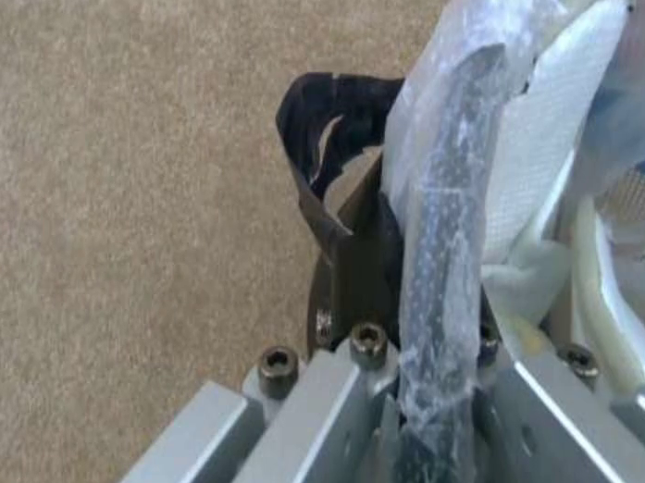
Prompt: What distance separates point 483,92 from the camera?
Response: 10.7 cm, roughly.

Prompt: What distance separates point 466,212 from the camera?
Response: 10.4 cm, roughly.

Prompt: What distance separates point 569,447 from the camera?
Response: 7.5 cm, roughly.

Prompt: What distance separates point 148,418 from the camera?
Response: 36.8 cm, roughly.

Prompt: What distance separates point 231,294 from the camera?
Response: 39.8 cm, roughly.

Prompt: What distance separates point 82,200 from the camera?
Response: 41.0 cm, roughly.

